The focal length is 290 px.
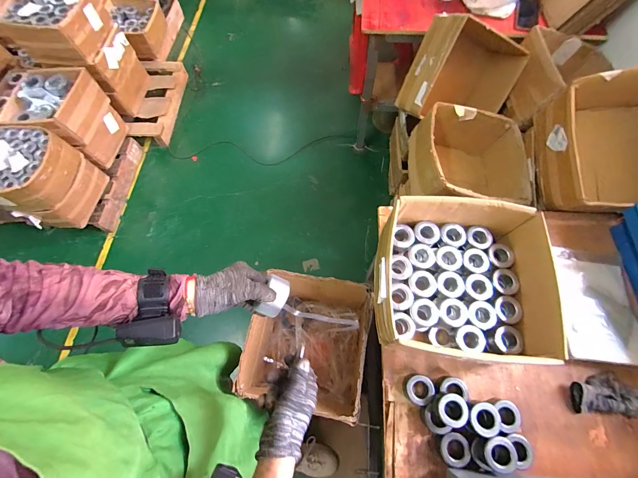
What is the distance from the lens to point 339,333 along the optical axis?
964 millimetres

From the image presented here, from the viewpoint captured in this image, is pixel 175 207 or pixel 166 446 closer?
pixel 166 446

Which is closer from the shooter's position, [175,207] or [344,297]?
[344,297]

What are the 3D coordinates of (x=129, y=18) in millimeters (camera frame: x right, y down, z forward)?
(-1166, -1353, 1787)

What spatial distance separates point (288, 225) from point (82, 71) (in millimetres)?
1206

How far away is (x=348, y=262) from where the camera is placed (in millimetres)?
1438

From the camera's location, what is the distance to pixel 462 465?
0.581 meters

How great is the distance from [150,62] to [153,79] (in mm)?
165

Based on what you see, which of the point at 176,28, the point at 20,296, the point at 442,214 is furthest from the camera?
the point at 176,28

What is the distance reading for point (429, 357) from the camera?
0.682 m

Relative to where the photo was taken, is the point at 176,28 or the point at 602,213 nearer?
the point at 602,213

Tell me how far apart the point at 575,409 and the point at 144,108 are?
2.237 metres

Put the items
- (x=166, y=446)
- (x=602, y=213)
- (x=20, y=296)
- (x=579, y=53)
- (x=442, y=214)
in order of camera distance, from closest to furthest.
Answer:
(x=20, y=296) < (x=166, y=446) < (x=442, y=214) < (x=602, y=213) < (x=579, y=53)

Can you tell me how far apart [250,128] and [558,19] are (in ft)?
5.547

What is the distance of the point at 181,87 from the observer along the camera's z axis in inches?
72.92

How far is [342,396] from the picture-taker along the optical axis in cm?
84.8

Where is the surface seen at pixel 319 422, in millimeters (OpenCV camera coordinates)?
(3, 731, 1157)

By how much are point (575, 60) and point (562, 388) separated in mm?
1177

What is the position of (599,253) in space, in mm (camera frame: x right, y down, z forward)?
(733, 37, 760)

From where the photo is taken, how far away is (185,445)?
39.1 centimetres

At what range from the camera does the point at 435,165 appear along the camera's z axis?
33.47 inches

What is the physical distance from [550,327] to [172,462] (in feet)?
2.364

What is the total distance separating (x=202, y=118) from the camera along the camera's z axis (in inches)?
76.47
